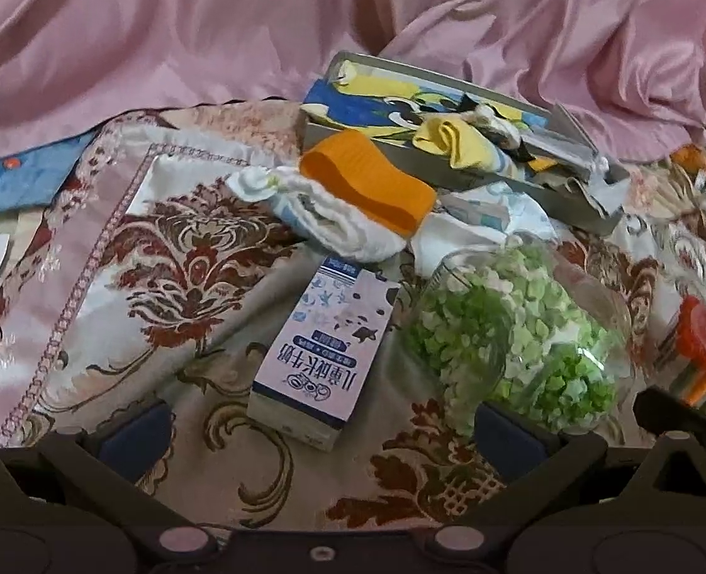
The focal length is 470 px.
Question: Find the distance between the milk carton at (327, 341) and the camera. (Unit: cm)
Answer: Close to 26.0 cm.

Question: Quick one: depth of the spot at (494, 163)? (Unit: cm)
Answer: It's 42.3 cm away.

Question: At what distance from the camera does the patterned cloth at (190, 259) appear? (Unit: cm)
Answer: It's roughly 30.8 cm from the lens.

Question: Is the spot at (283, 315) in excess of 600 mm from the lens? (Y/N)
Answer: N

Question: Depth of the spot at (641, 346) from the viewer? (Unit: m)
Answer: The spot at (641, 346) sits about 0.367 m away.

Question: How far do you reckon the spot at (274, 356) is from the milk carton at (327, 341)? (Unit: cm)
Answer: Roughly 3.2 cm.

